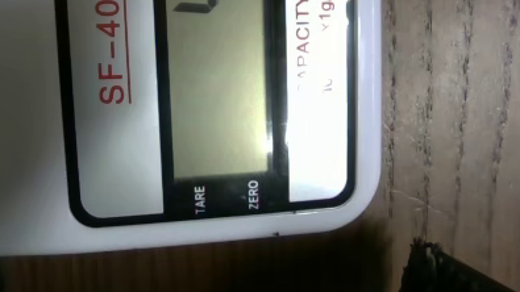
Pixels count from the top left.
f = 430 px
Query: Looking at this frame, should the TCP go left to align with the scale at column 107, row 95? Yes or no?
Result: Yes.
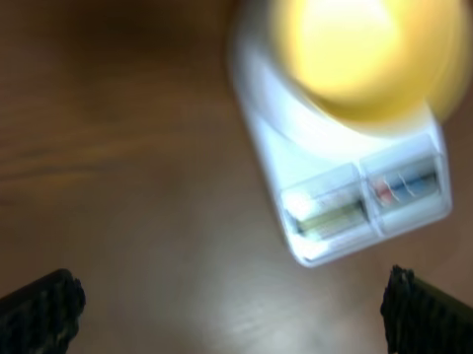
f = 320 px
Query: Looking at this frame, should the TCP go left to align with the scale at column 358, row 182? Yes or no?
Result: No.
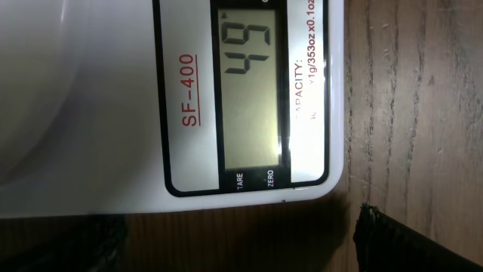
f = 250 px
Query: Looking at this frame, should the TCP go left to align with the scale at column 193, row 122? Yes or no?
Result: Yes.
